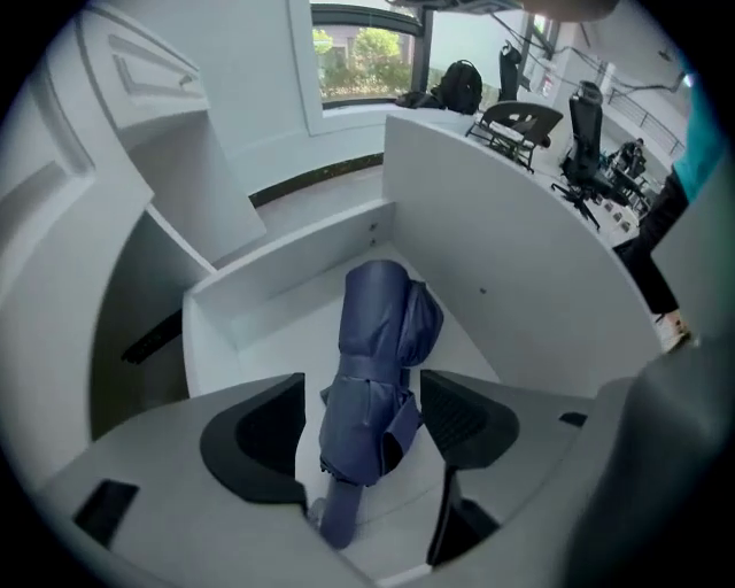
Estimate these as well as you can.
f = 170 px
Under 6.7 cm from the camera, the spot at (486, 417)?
yes

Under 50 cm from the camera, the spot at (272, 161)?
no

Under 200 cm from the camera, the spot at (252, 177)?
yes

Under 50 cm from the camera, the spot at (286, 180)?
no

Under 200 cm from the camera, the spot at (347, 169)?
yes

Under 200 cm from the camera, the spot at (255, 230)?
yes

